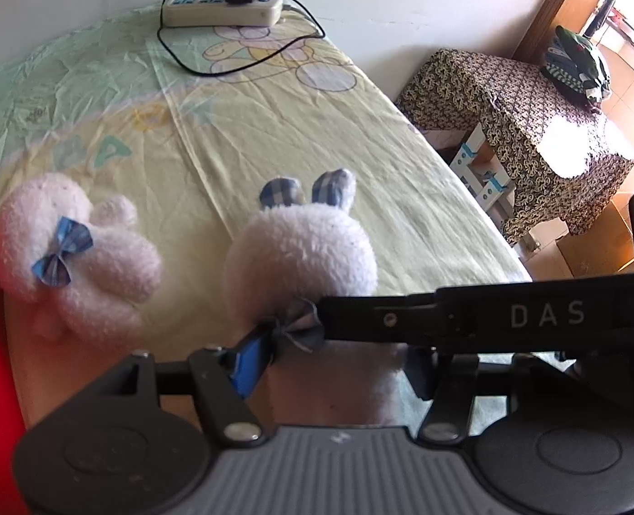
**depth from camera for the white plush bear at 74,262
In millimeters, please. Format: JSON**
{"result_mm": 145}

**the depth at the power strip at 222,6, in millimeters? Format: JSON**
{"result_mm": 338}

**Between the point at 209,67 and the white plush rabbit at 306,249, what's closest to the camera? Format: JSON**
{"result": "white plush rabbit at 306,249"}

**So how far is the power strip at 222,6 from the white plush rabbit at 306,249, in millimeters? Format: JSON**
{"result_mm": 403}

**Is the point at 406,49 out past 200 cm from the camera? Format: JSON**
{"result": false}

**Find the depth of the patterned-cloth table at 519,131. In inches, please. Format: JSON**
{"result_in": 23.5}

